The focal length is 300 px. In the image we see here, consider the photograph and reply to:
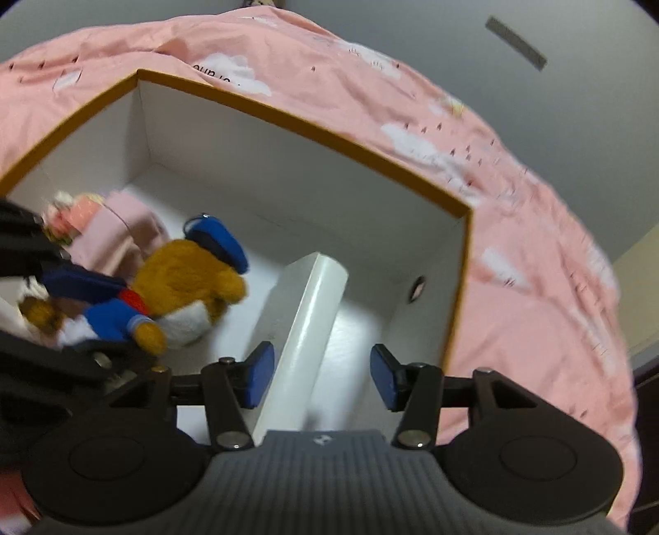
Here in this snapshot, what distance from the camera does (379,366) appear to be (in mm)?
114

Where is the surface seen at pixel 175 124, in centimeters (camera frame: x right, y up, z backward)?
(-13.1, 13.5, -22.4)

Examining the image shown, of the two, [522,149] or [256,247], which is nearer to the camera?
[256,247]

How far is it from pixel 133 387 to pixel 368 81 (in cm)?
59.0

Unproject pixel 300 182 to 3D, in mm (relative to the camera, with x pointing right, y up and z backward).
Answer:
(-19, 73, -230)

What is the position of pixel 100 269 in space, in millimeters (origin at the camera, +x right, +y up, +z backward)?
(-131, 4, -145)

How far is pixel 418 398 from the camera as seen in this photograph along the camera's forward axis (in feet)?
0.249

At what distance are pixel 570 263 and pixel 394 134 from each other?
56.3 cm

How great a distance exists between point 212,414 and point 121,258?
0.138m

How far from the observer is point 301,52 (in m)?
0.419

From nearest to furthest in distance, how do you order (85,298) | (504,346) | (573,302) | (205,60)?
1. (85,298)
2. (504,346)
3. (205,60)
4. (573,302)

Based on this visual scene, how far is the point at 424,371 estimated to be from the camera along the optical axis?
0.305 feet

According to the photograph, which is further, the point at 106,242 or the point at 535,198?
the point at 535,198

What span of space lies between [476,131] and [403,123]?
1.657ft

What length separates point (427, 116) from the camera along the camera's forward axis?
1.847 ft

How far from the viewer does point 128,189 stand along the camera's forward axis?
25.8 centimetres

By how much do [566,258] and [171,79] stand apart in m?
0.867

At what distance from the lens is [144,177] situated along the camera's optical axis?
268mm

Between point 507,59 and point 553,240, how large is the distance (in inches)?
55.95

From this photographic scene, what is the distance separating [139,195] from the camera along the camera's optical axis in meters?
0.257

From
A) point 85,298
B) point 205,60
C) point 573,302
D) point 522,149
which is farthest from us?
point 522,149

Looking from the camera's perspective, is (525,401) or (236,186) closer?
(525,401)

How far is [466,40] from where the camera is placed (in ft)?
4.199
